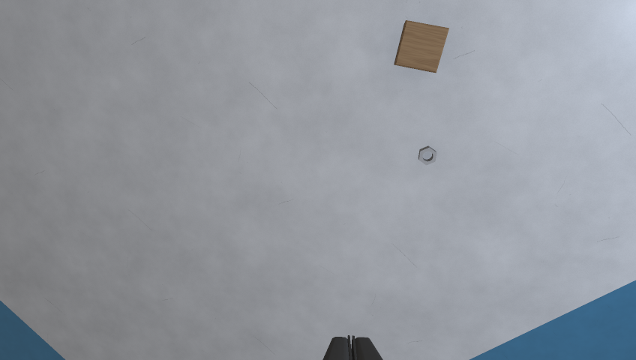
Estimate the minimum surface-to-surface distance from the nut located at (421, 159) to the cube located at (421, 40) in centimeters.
7
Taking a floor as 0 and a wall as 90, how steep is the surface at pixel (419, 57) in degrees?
0
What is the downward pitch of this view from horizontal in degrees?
69
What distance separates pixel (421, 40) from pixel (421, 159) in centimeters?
11
